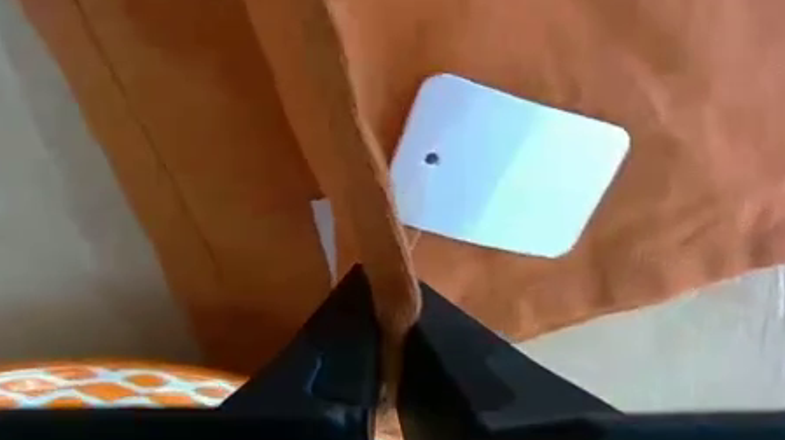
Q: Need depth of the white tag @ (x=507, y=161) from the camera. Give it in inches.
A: 5.1
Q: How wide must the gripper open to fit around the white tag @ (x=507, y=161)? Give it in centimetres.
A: 3.6
